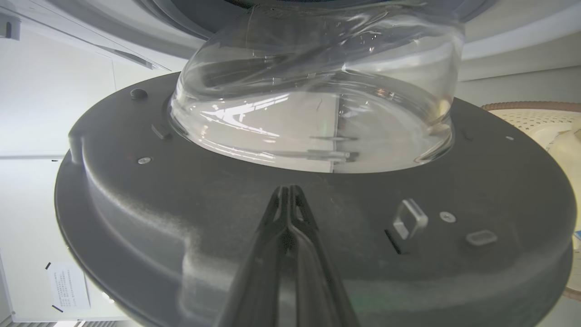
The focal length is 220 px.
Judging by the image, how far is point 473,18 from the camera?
0.230 meters

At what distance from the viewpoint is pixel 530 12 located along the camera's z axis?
0.200 meters

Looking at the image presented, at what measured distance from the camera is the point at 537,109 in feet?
1.045

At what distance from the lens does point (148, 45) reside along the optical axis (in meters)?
0.279
